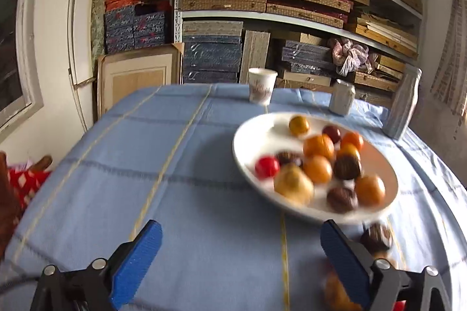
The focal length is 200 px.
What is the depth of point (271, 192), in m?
0.20
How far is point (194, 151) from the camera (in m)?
0.31
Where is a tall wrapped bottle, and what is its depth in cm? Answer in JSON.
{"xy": [404, 104], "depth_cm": 37.1}
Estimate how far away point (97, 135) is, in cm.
31.3
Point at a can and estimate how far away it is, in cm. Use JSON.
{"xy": [342, 96], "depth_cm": 46.0}
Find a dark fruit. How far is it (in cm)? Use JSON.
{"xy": [376, 238], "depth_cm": 17.2}
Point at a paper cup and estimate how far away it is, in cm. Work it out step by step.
Location: (262, 85)
Edge pixels: (247, 83), (273, 89)
Size in pixels = sqrt((273 - 247)^2 + (89 - 83)^2) = 27 px
True size ≈ 6.4 cm
Distance = focal length * true size / size in pixels = 200 * 6.4 / 27 = 47.4 cm
